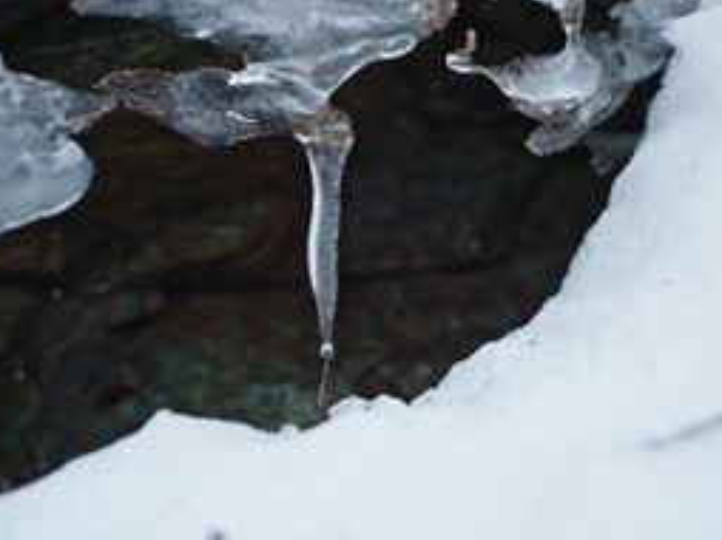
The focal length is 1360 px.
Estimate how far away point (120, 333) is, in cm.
56.0
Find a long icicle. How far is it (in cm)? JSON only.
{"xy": [325, 225], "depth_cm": 47.5}
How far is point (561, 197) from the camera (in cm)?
58.8
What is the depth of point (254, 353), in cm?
56.6
